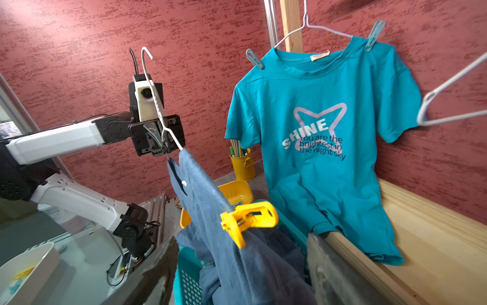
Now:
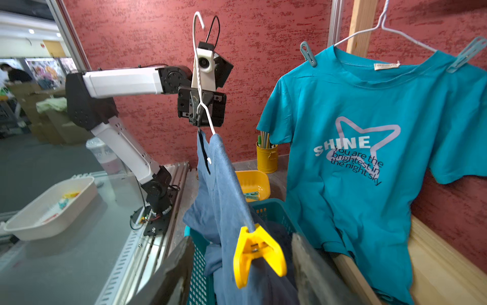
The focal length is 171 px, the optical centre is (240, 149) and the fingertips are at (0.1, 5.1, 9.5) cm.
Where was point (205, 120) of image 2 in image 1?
[172, 143]
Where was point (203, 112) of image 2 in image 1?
[168, 138]
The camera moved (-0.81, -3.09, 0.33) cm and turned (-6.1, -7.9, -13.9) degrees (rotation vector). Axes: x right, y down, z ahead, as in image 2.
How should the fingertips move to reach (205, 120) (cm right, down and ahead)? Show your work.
Same point in image 1: (172, 143)
Lens distortion: small
Without the rotation = (172, 143) rotated by (6.1, 7.9, 13.9) degrees = (203, 112)
Parallax in y = 112 - 120 = -8 px, too small to triangulate
Estimated depth: about 33.1 cm
Right of the camera: about -6.7 cm
Down from the camera: about -5.2 cm
Offset = (right, down, depth) - fingertips = (-6.7, -5.2, 33.1) - (0.1, 5.1, 9.5) = (-6.8, -10.3, 23.6) cm
Between the fingers? no
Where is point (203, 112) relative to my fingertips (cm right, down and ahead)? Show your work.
Same point in image 1: (168, 138)
Lens distortion: small, but non-square pixels can throw off triangulation
Estimated depth: about 31.9 cm
Right of the camera: about -6.9 cm
Down from the camera: about -6.3 cm
Offset = (right, down, depth) - fingertips = (-6.9, -6.3, 31.9) - (0.1, 5.1, 9.5) = (-7.0, -11.4, 22.4) cm
Between the fingers? no
